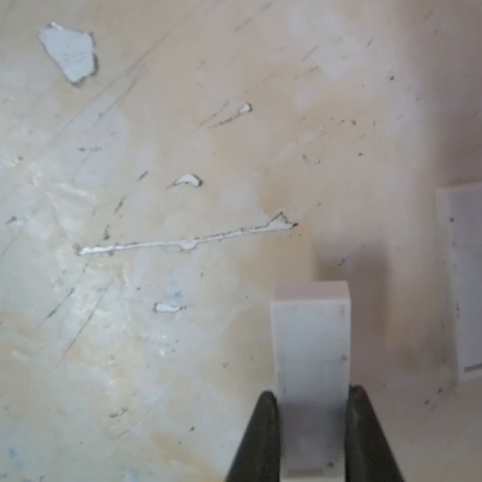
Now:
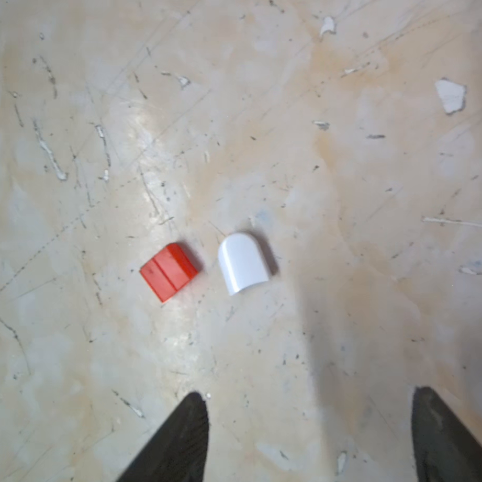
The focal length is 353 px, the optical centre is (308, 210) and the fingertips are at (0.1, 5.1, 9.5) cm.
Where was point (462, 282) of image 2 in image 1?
[161, 325]
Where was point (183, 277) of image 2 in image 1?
out of view
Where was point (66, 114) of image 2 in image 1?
out of view
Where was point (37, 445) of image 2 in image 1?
out of view
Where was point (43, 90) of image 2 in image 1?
out of view
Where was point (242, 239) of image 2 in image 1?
out of view
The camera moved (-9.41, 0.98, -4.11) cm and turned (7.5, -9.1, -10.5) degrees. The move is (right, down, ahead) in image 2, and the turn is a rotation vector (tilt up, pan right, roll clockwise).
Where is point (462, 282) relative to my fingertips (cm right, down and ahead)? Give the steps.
In image 1: (161, 325)
Lens distortion: small
Corrected for the turn = (161, 325) rotated by (-7.5, 9.1, 10.5) degrees = (196, 346)
Parallax in x = 196 - 462 = -266 px
Pixels from centre = 196 - 308 = -112 px
Depth = (focal length · move right - pixels from centre · move ahead) / parallax = (353 · (-9.41) - (-112) · (-4.11)) / (-266) = (-3321.73 - 460.32) / (-266) = -3782.05 / (-266) = 14.2 cm
Right of the camera ≈ 6.2 cm
Down from the camera ≈ 2.7 cm
From the fingertips = (right, down, depth) - fingertips = (6.2, 2.7, 14.2) - (0.1, 5.1, 9.5) = (6.1, -2.4, 4.7) cm
If I closed now, would that point be between the fingertips? no
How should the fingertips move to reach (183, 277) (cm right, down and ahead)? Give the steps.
In image 1: out of view, so can't triangulate
Depth ≈ 14.0 cm
Right of the camera ≈ -4.9 cm
Down from the camera ≈ 2.5 cm
From the fingertips = (right, down, depth) - fingertips = (-4.9, 2.5, 14.0) - (0.1, 5.1, 9.5) = (-5.0, -2.6, 4.5) cm
If I closed now, would that point be between the fingertips? no
